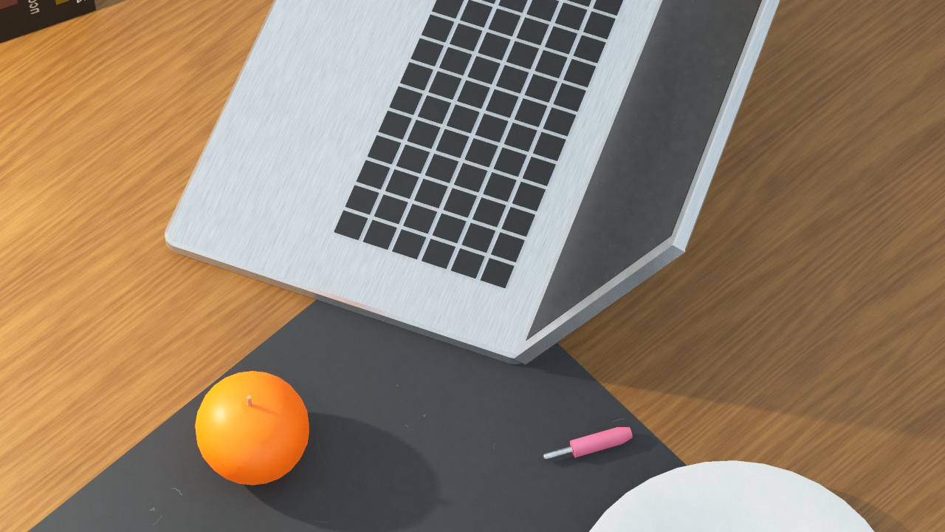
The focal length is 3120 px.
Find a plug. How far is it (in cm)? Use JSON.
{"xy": [593, 442], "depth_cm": 183.7}
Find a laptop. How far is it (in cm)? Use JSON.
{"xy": [471, 157], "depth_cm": 192.6}
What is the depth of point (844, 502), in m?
1.815
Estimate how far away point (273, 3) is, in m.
1.981
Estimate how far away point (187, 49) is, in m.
1.977
